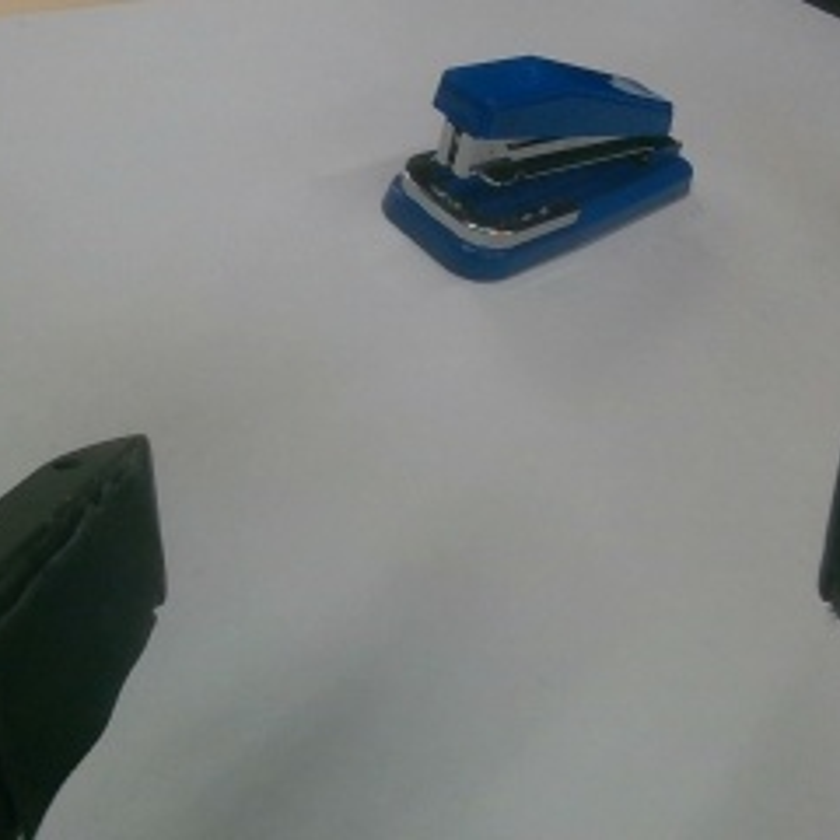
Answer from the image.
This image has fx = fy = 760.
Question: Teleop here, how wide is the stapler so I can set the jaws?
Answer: 0.068 metres

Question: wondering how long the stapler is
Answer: 0.111 metres

